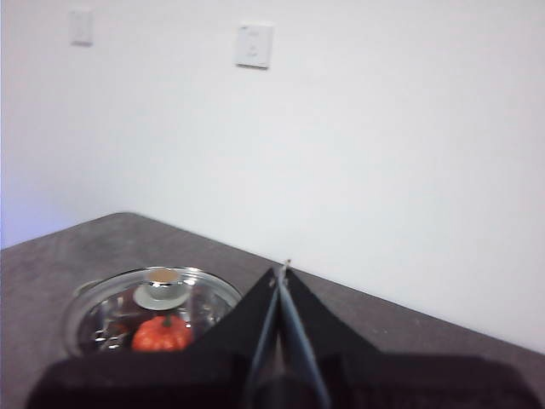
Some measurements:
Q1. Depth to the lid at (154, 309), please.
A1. 0.484 meters

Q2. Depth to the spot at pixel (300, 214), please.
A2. 0.923 meters

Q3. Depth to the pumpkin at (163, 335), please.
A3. 0.531 meters

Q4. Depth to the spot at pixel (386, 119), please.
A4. 0.776 meters

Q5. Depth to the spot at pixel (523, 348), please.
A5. 0.755 meters

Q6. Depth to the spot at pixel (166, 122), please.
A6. 1.026 meters

